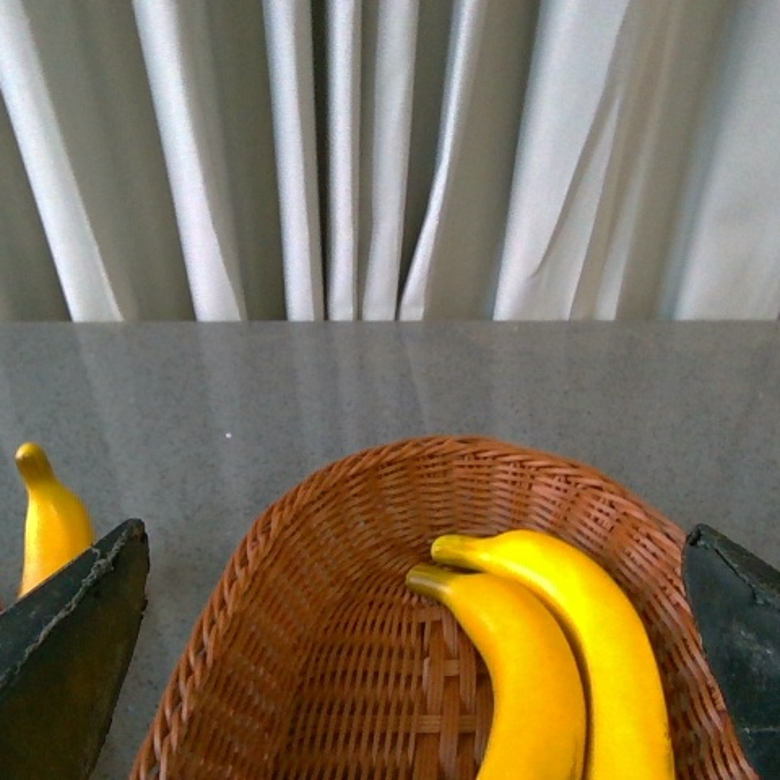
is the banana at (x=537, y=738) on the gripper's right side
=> Yes.
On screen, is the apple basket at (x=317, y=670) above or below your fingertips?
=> In the camera image, the apple basket at (x=317, y=670) is below the fingertips.
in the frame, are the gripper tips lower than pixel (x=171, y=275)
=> Yes.
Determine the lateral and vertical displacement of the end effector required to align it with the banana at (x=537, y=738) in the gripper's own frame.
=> The alignment correction needed for the banana at (x=537, y=738) in the gripper's own frame is 6.1 centimetres right and 17.5 centimetres down.
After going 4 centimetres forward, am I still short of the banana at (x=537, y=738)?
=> Yes.
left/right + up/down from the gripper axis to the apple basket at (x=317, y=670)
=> The sideways and vertical offset from the gripper's axis to the apple basket at (x=317, y=670) is 3.1 centimetres left and 21.6 centimetres down.
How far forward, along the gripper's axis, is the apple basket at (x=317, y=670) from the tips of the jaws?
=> Estimated 14.0 centimetres.
